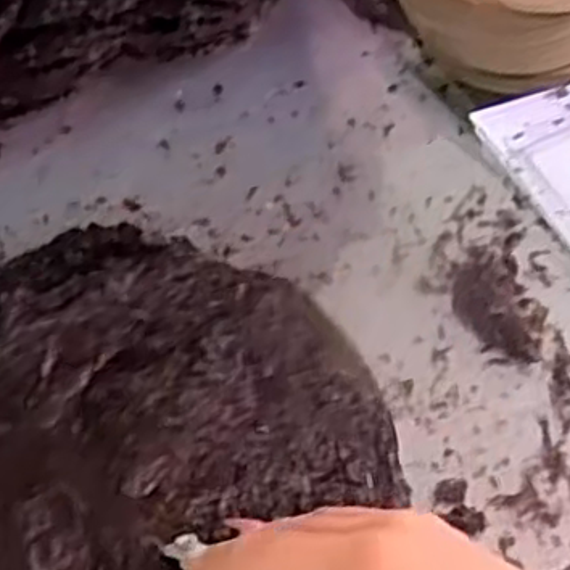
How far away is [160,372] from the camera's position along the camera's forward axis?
45.3 cm

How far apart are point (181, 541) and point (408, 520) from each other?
0.10m

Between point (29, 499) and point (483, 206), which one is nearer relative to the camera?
point (29, 499)

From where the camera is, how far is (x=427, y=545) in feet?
1.17

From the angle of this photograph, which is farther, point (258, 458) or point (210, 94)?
point (210, 94)

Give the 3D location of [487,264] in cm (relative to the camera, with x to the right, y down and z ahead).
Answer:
(12.1, -1.2, 62.6)

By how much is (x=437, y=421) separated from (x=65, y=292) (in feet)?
0.72

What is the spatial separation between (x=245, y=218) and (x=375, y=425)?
0.23 m

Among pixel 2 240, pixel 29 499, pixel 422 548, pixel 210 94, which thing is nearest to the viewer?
pixel 422 548

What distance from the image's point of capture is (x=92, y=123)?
69.2cm

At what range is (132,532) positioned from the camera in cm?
42.5

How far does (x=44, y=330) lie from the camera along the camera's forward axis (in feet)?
1.50

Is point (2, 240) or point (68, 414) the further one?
point (2, 240)

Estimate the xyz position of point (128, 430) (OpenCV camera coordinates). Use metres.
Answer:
(-0.065, 0.060, 0.441)

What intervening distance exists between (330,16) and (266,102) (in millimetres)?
120

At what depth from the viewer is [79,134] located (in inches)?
27.02

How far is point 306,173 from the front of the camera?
66.7 cm

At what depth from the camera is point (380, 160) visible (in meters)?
0.67

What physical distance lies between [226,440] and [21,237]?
25.1 cm

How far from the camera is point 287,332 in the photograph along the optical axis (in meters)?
0.47

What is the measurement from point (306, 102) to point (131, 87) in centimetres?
12.0

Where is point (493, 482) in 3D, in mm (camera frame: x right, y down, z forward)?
(109, 102, 549)

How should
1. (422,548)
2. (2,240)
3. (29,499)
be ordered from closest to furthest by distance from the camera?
(422,548), (29,499), (2,240)
